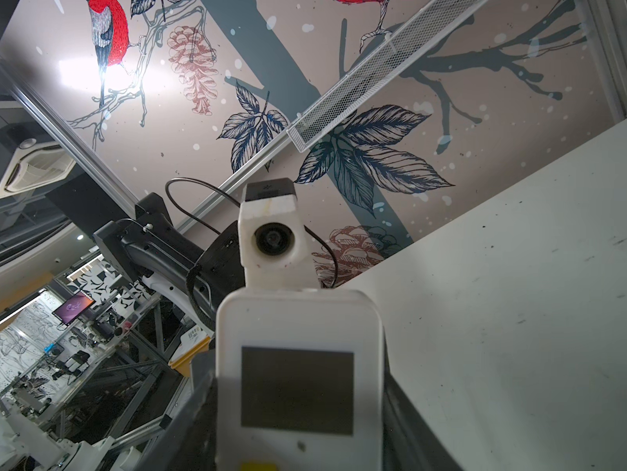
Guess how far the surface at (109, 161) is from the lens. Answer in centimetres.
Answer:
It's about 69.3 centimetres away.
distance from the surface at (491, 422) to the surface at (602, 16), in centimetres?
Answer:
Looks like 64.6 centimetres.
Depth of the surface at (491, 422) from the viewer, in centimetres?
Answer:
The depth is 29.9 centimetres.
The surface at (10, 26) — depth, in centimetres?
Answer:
The camera is 57.7 centimetres from the surface at (10, 26).
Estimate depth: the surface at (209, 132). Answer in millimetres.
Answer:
About 635 millimetres.
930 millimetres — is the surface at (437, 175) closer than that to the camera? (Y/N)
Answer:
Y
